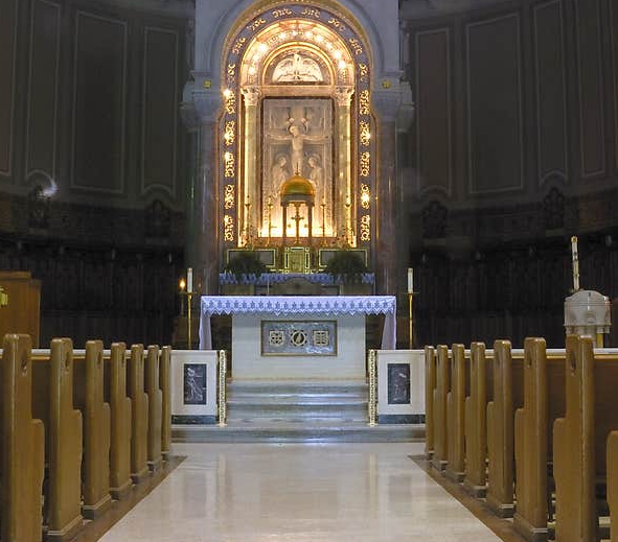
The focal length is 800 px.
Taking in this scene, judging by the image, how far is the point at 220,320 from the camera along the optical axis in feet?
35.2

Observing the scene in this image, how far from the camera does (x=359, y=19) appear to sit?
38.9ft

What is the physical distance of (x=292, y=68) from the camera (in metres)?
12.6

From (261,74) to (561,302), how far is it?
19.7ft

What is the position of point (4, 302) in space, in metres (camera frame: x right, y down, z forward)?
(-3.23, 0.33, 8.36)

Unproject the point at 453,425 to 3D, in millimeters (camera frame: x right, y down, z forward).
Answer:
(982, 1055, 5388)

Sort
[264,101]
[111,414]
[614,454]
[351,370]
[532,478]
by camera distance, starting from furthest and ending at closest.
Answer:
[264,101], [351,370], [111,414], [532,478], [614,454]

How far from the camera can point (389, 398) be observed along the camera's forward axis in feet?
26.6

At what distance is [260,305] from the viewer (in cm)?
897

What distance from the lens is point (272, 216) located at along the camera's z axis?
12.0 metres

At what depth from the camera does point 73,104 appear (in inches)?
547

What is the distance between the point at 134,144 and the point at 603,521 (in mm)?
12026

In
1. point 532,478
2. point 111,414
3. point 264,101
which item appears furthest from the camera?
point 264,101

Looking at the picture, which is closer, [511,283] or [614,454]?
[614,454]

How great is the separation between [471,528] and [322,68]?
9.88 meters

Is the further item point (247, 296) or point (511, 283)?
point (511, 283)

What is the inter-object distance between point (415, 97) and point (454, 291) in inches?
144

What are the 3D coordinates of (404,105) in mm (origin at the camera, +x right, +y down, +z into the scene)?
(1415, -2454, 12092)

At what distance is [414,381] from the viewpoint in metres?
8.13

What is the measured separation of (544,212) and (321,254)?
4366 mm

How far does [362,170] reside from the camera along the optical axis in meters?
11.9

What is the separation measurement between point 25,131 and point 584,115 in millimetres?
9157
